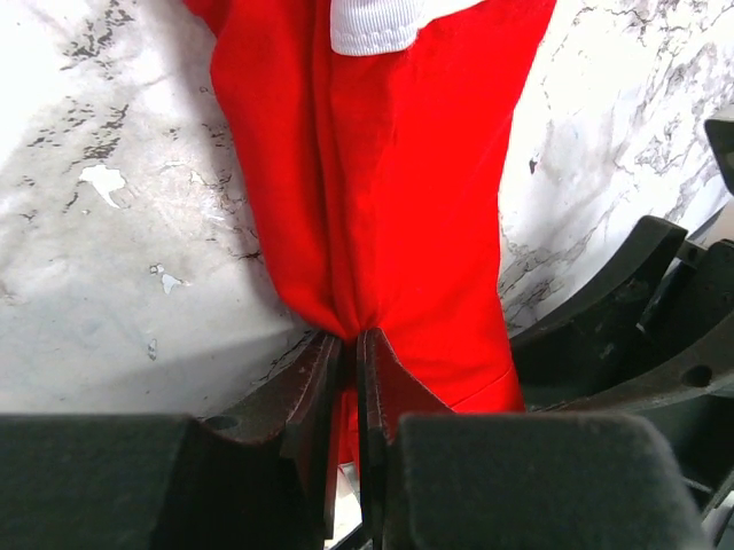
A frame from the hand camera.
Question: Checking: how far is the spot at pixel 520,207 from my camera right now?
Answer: The depth is 207 millimeters.

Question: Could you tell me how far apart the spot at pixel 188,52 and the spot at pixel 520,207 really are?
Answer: Around 156 millimeters, point to point.

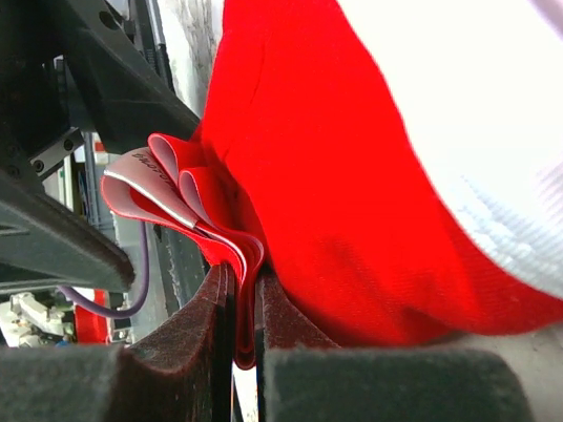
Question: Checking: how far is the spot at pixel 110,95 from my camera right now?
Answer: The depth is 178 millimeters.

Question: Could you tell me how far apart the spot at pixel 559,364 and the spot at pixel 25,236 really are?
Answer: Around 143 millimeters, point to point.

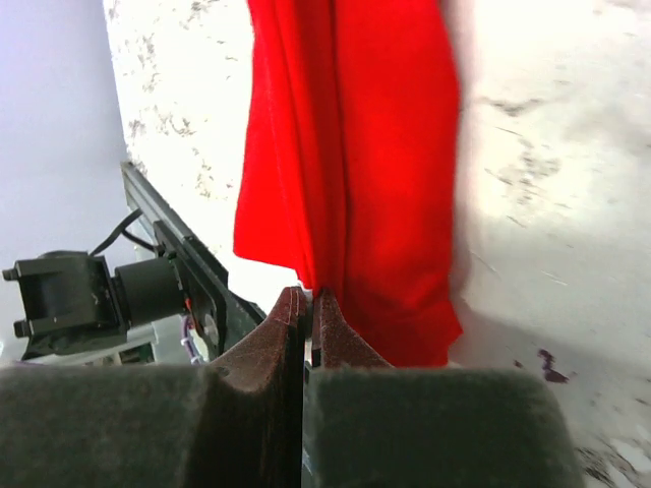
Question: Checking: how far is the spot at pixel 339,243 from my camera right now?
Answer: The depth is 137 millimeters.

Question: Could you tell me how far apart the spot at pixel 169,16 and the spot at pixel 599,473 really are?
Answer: Around 357 millimeters, point to point.

